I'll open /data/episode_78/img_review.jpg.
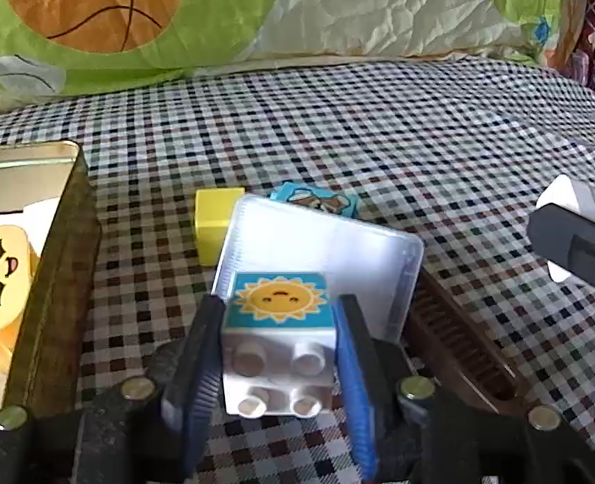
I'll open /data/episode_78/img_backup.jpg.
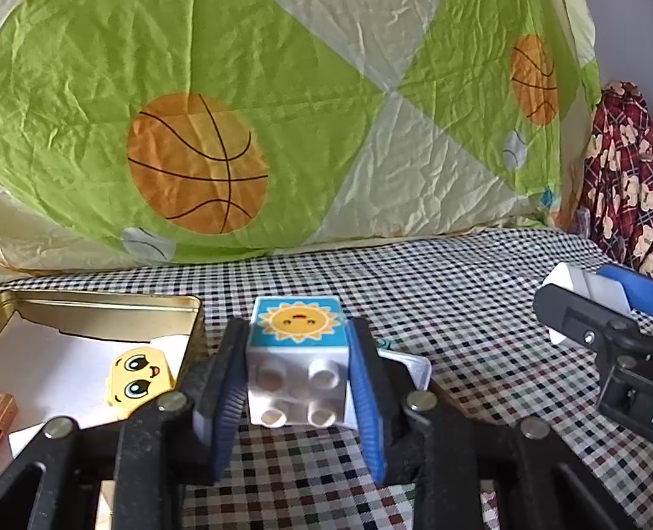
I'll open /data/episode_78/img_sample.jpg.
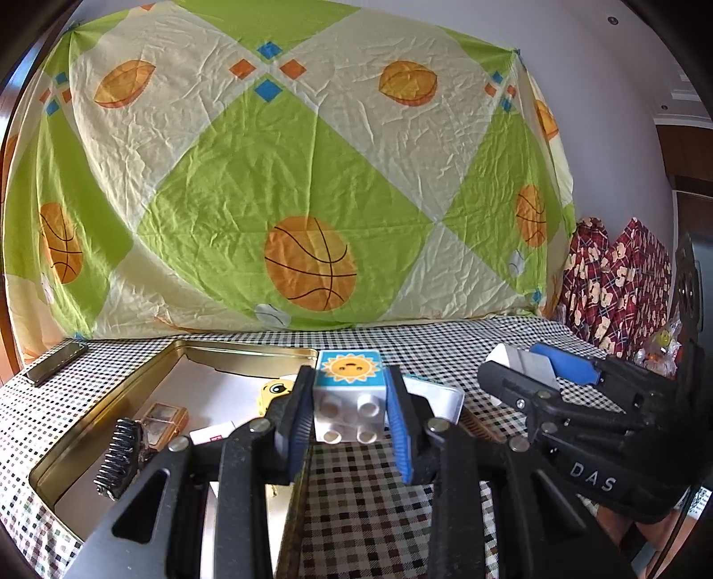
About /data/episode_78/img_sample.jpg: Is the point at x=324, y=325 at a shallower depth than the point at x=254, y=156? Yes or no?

no

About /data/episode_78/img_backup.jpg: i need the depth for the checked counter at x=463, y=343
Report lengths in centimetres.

about 31.4 cm

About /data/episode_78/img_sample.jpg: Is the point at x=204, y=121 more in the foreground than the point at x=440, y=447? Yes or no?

no

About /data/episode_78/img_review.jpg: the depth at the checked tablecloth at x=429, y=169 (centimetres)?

about 28.9 cm

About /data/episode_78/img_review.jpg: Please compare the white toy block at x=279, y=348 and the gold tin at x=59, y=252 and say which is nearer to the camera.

the white toy block

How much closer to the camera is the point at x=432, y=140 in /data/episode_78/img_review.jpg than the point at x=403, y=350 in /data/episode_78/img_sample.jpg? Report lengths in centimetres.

10.9 cm

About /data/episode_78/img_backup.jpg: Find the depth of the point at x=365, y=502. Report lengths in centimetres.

about 17.3 cm

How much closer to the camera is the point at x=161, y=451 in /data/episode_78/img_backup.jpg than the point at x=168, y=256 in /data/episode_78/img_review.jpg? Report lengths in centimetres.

15.1 cm

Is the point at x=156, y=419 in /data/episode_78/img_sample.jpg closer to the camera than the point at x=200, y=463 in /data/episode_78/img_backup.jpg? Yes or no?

no

